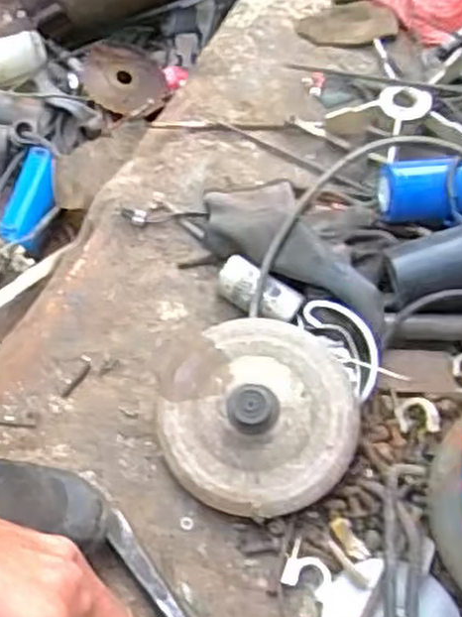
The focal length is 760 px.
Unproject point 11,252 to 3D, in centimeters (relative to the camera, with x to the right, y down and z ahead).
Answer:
(-23.0, -5.9, 77.4)

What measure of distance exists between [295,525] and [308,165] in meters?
0.331

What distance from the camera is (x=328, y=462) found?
1.840 feet

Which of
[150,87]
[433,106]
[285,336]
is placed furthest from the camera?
[150,87]

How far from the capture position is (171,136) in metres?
0.747

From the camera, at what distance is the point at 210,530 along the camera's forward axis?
0.565 metres

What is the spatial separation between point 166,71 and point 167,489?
1.782ft

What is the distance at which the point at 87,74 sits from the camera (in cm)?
89.3

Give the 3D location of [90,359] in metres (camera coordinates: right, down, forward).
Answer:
(-0.117, 0.042, 0.625)

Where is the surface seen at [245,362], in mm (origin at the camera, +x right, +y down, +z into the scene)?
(9, 41, 589)

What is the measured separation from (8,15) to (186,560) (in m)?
0.762

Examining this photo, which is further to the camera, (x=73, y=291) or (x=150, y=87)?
(x=150, y=87)

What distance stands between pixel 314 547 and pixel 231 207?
0.279m

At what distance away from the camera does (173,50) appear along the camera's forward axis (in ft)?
3.158

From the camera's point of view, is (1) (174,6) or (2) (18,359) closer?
(2) (18,359)

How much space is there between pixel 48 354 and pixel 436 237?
329 millimetres

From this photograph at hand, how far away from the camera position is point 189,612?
533 millimetres

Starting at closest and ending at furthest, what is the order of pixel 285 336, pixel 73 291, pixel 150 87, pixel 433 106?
pixel 285 336 < pixel 73 291 < pixel 433 106 < pixel 150 87

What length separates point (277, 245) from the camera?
0.614 meters

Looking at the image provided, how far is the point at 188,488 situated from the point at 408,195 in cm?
30.8

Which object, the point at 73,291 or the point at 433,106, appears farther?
the point at 433,106

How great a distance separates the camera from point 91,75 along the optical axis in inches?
35.17

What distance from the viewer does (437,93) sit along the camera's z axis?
73.9 cm
